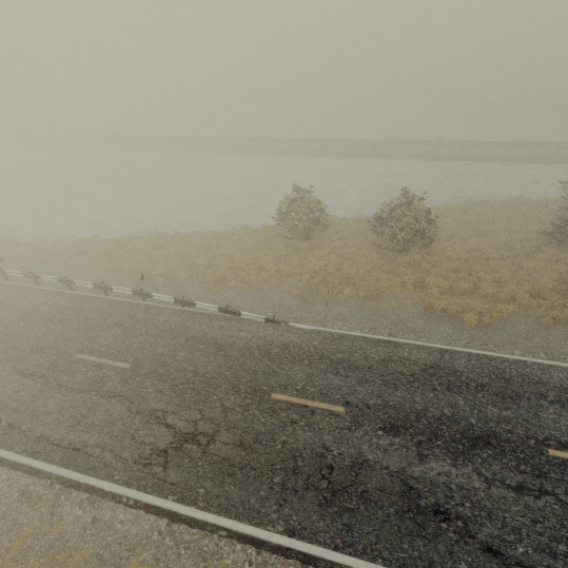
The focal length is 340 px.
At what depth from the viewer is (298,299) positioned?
15101mm

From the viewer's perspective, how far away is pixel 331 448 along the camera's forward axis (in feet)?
29.6

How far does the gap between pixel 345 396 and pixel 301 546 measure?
417 centimetres

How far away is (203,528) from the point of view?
754 cm

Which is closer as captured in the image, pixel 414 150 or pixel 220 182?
pixel 220 182

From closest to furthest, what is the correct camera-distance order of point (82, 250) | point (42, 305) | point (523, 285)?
point (42, 305) < point (523, 285) < point (82, 250)

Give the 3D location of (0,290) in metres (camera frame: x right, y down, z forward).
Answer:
(-13.79, 0.31, 15.54)

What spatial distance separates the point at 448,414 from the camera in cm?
992

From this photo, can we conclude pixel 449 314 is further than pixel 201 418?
Yes

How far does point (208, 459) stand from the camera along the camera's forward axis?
8.73 metres

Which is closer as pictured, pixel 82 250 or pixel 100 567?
pixel 100 567

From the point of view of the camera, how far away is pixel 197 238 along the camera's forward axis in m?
19.8

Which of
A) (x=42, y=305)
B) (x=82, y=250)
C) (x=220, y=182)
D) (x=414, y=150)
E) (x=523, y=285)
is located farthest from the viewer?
(x=414, y=150)

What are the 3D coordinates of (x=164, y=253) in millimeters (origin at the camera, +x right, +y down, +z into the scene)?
(-6743, -1707, 18662)

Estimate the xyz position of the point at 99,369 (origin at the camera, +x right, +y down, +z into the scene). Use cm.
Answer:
(-645, 298, 1128)

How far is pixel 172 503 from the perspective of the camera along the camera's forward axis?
7.89m

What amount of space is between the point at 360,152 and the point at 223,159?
15124mm

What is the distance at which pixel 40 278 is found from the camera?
15314 mm

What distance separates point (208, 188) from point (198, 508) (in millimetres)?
26652
